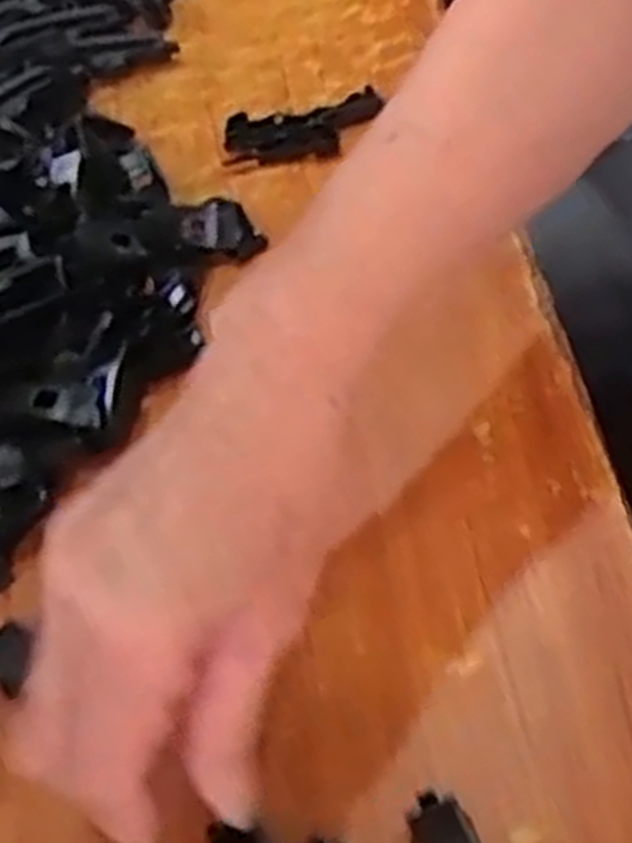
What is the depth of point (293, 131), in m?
0.528
